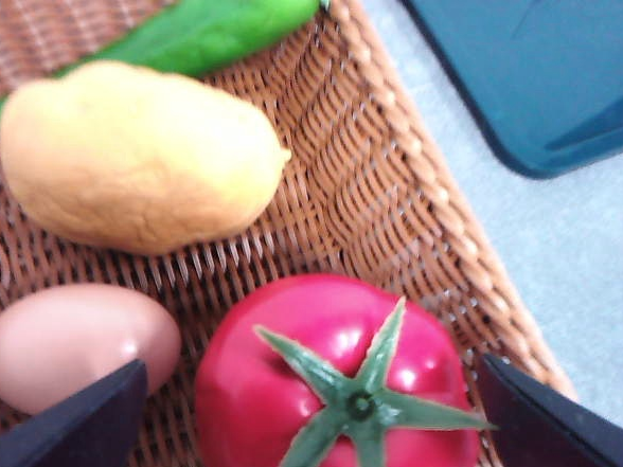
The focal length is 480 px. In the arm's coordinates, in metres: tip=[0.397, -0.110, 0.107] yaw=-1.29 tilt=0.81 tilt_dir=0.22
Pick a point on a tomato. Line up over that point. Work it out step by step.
Tomato: at (333, 397)
Where the gripper would land: (318, 370)
Offset right in the image ≈ 0.004 m
Offset up in the image ≈ -0.006 m
Image right, in the arm's axes = (cos(yaw), sin(yaw)) = (cos(-1.29), sin(-1.29)) = (0.277, -0.961)
Image up, in the arm's axes = (-sin(yaw), cos(yaw)) = (0.961, 0.277)
Move = offset right × image right + offset up × image up = 0.004 × (0.277, -0.961) + (-0.006) × (0.961, 0.277) = (-0.005, -0.006) m
New position = tip + move = (0.397, -0.110) + (-0.005, -0.006) = (0.392, -0.116) m
Distance to move = √((-0.005)² + (-0.006)²) = 0.008 m
Lined up already (within 0.02 m)? 0.008 < 0.02, so yes
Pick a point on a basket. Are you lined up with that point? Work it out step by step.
Basket: at (391, 202)
Where the gripper would land: (318, 370)
Offset right in the image ≈ 0.031 m
Offset up in the image ≈ 0.070 m
Image right, in the arm's axes = (cos(yaw), sin(yaw)) = (cos(-1.29), sin(-1.29)) = (0.277, -0.961)
Image up, in the arm's axes = (-sin(yaw), cos(yaw)) = (0.961, 0.277)
Move = offset right × image right + offset up × image up = 0.031 × (0.277, -0.961) + 0.070 × (0.961, 0.277) = (0.076, -0.010) m
New position = tip + move = (0.397, -0.110) + (0.076, -0.010) = (0.473, -0.120) m
Distance to move = √(0.076² + (-0.010)²) = 0.077 m
Lined up (within 0.02 m)? 0.077 ≥ 0.02, so no
